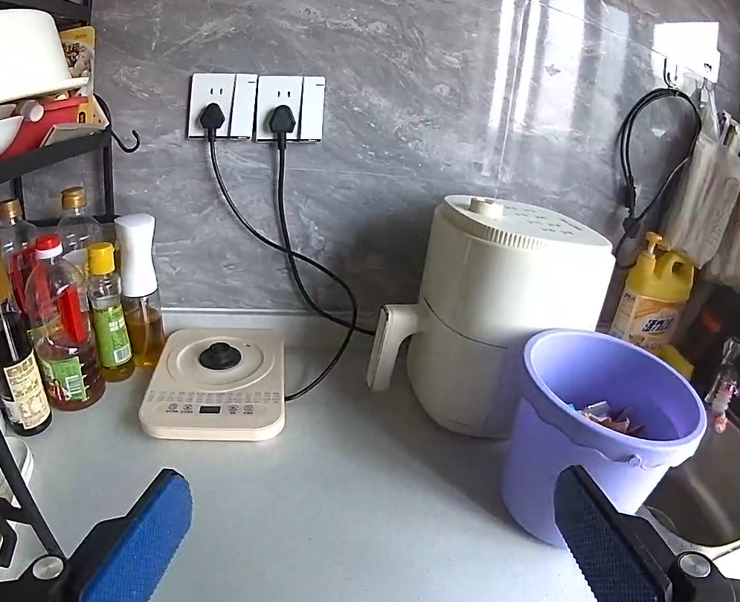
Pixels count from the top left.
* **pixel (358, 387) depth estimate:** 61 cm
* **sensor-to-pixel (370, 111) distance:** 58 cm
* **nearer of pixel (113, 7) and pixel (552, 479):** Pixel (552, 479)
* **distance pixel (358, 387) to pixel (503, 579):** 33 cm
* **pixel (552, 479) → pixel (113, 7) length:** 75 cm
* **pixel (480, 407) depth estimate:** 50 cm
* **farther item, pixel (119, 295) vs pixel (503, 579):** Pixel (119, 295)
